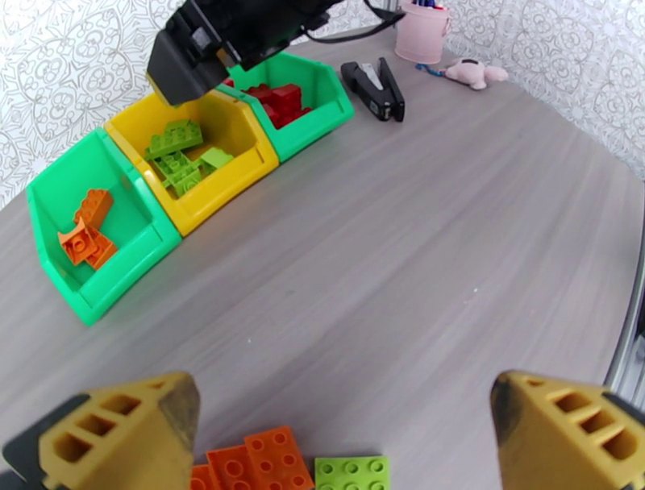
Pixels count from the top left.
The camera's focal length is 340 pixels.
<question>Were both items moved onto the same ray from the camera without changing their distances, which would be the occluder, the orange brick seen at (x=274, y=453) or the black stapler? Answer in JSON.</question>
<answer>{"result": "the orange brick"}</answer>
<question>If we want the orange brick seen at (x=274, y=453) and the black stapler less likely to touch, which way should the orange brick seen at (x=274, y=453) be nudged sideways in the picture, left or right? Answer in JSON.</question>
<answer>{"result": "left"}</answer>
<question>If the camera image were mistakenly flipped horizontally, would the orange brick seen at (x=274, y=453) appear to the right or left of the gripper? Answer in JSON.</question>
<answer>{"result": "right"}</answer>
